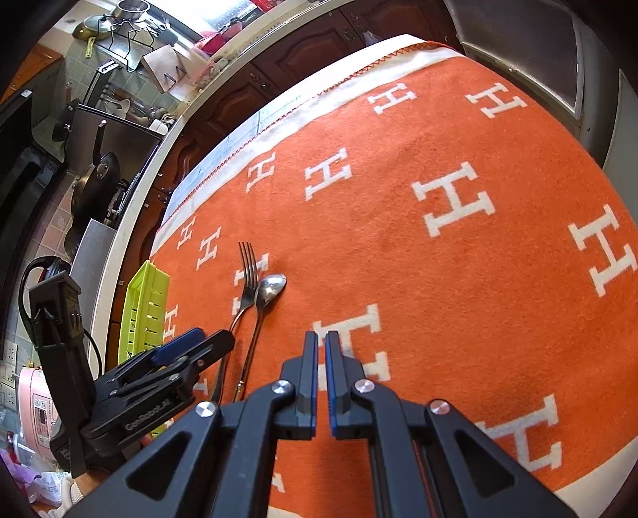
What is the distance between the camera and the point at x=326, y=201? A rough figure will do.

8 in from the camera.

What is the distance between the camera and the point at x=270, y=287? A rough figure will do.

7 in from the camera.

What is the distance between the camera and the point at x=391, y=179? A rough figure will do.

6 in from the camera.

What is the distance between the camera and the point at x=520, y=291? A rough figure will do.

4 in from the camera.

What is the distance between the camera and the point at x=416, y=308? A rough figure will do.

5 in from the camera.

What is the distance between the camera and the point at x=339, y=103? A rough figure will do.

9 in from the camera.

